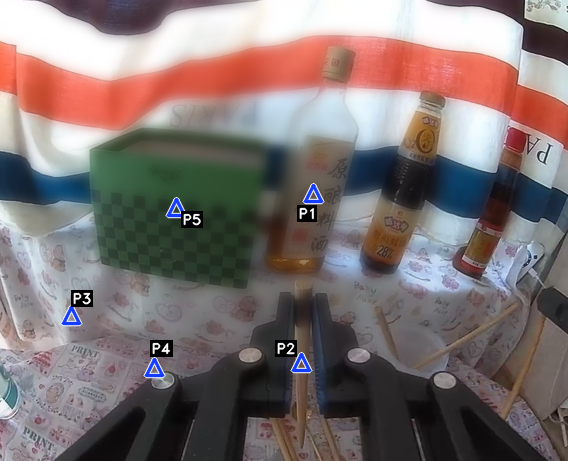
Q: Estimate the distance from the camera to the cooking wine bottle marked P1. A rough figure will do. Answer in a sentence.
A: I'd estimate 11 inches.
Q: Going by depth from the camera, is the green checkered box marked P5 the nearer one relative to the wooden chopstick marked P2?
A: no
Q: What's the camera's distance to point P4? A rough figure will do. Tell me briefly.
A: 13 inches, roughly.
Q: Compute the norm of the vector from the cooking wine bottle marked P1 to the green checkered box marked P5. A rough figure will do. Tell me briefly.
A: Somewhere around 5 inches.
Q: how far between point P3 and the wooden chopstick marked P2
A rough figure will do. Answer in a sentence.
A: My estimate is 15 inches.
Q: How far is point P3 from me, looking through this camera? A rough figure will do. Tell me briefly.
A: 12 inches.
